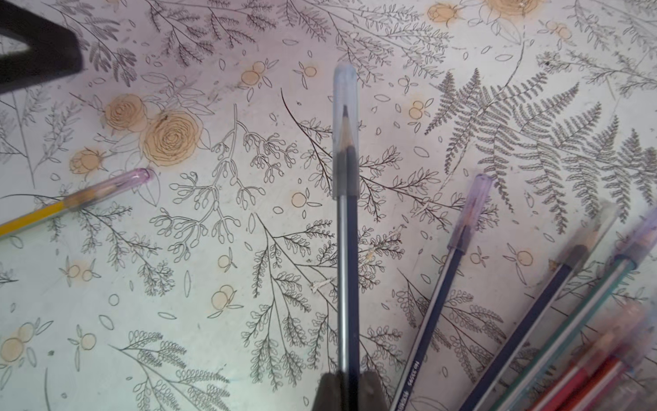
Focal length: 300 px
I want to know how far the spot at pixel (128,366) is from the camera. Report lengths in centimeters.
16.2 centimeters
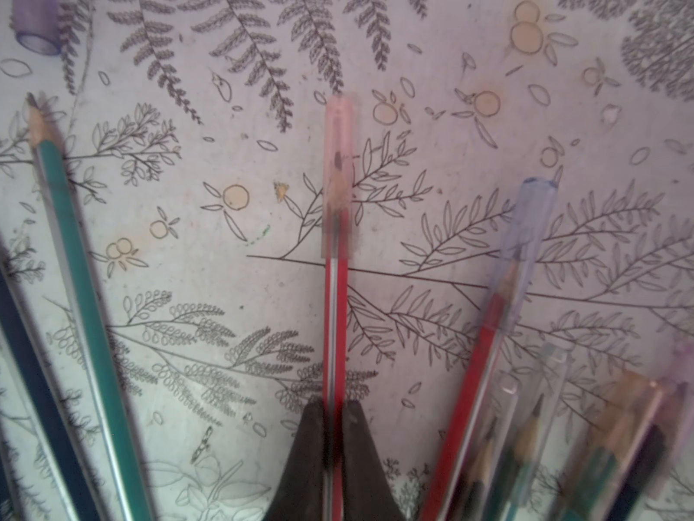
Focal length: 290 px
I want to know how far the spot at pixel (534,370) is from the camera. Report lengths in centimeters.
10.2 centimeters
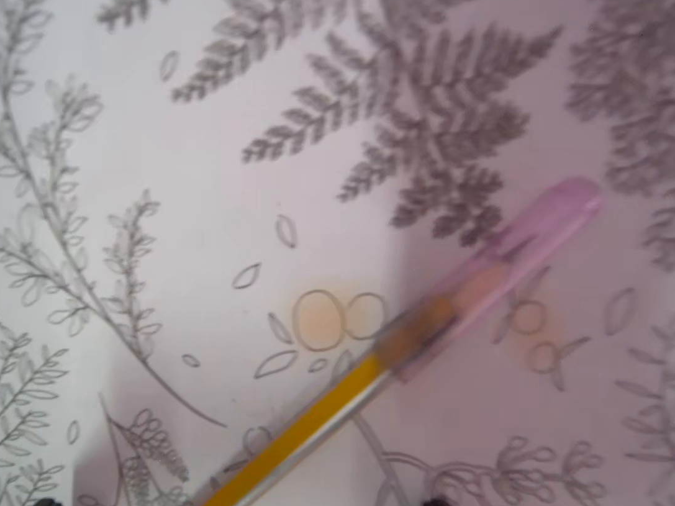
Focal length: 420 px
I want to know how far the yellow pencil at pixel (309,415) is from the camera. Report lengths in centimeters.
9.1 centimeters
